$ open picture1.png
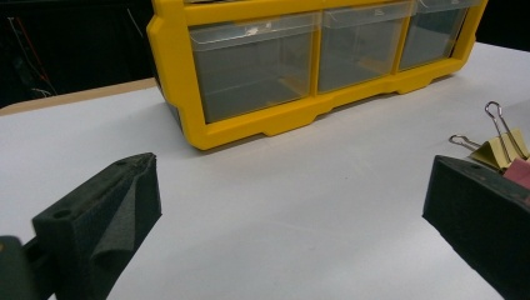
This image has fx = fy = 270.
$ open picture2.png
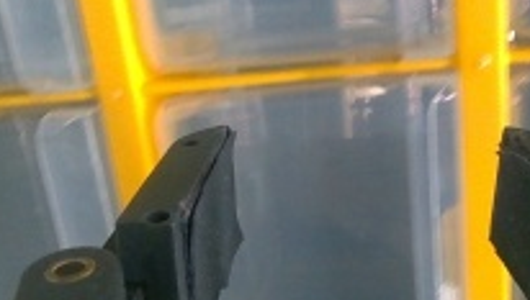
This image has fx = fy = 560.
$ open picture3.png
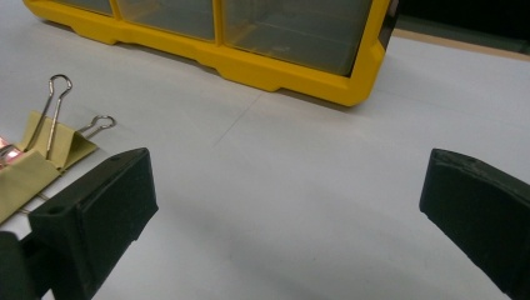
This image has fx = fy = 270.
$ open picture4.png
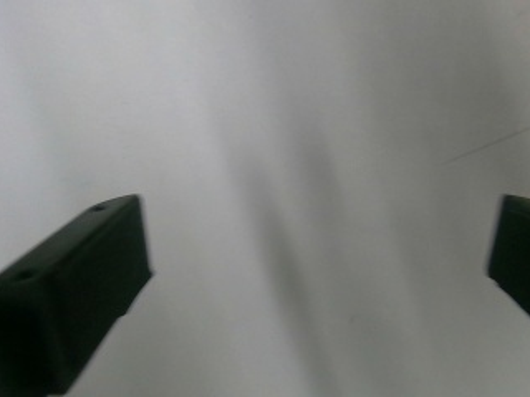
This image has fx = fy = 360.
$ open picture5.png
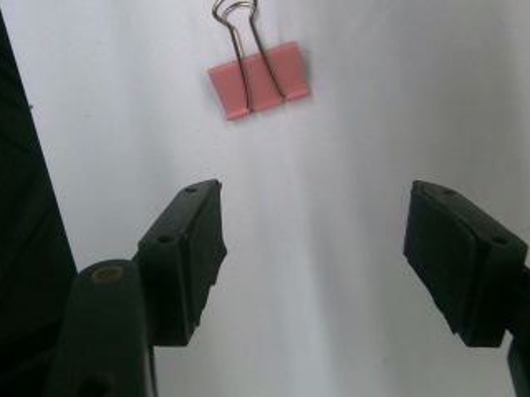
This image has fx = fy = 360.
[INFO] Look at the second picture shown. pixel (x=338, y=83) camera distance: 144 mm.
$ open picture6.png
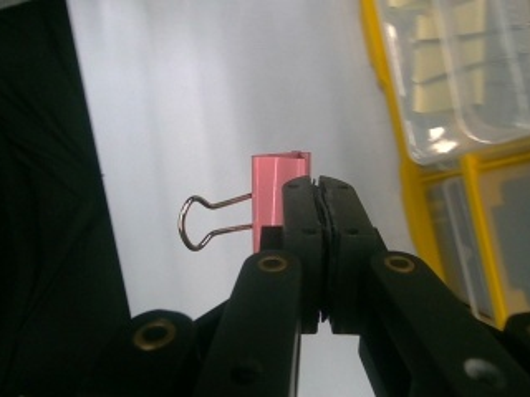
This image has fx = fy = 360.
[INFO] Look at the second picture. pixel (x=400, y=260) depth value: 153 mm.
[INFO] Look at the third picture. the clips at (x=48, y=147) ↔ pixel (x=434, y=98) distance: 298 mm.
